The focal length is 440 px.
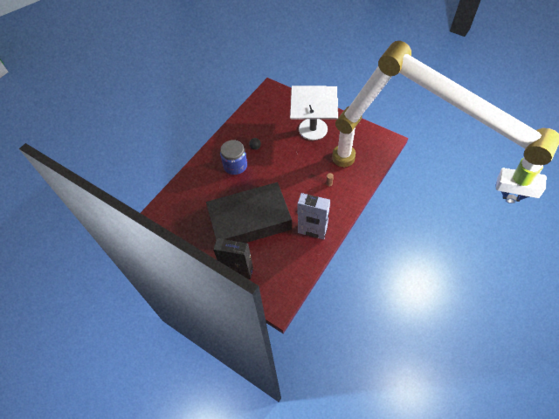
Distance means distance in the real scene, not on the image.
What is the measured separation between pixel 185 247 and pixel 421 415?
1.447 meters

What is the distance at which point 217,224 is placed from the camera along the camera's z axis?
4.547 ft

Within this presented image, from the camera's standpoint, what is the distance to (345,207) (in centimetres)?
147.7

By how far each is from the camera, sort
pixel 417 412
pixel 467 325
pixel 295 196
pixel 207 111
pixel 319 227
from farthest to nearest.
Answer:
1. pixel 207 111
2. pixel 467 325
3. pixel 417 412
4. pixel 295 196
5. pixel 319 227

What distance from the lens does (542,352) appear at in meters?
1.929

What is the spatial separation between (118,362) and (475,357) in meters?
1.567

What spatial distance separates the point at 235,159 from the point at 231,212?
197mm

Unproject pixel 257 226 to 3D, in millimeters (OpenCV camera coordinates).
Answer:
(-69, 53, 1378)

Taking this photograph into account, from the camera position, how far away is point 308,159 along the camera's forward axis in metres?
1.589

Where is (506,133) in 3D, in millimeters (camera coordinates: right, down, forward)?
(544, -183, 1066)

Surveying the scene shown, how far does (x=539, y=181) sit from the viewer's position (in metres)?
1.166

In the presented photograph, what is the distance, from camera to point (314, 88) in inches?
61.82

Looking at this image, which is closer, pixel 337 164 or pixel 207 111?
pixel 337 164

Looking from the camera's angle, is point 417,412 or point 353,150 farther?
point 417,412

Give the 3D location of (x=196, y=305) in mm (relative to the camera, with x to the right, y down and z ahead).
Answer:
(-231, 267, 1231)

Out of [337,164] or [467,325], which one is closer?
[337,164]

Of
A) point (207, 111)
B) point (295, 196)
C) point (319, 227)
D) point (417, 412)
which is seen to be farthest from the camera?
point (207, 111)

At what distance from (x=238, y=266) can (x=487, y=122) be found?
2.493 ft

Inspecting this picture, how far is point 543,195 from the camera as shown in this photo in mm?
2348

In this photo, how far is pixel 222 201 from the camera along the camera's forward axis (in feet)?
4.697

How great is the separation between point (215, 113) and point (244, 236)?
1543 millimetres

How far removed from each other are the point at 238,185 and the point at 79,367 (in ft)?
3.807

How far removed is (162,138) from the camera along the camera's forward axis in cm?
265.4
